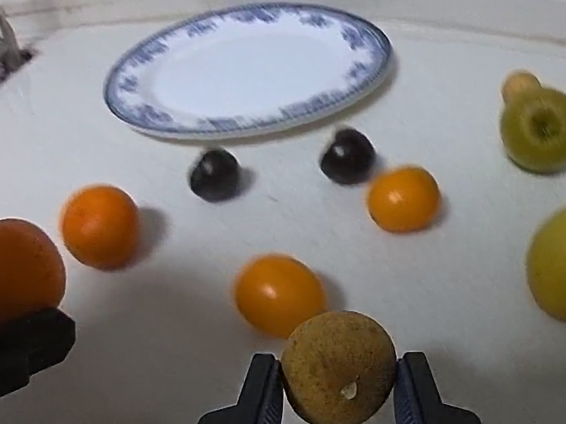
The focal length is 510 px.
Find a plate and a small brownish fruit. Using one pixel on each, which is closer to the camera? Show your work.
Plate: pixel (254, 70), depth ≈ 36.8 cm
Small brownish fruit: pixel (337, 362), depth ≈ 10.8 cm
Comparison: 10.8 < 36.8
Answer: small brownish fruit
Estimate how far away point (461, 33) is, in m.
0.42
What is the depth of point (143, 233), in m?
0.25
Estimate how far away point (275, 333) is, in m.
0.20
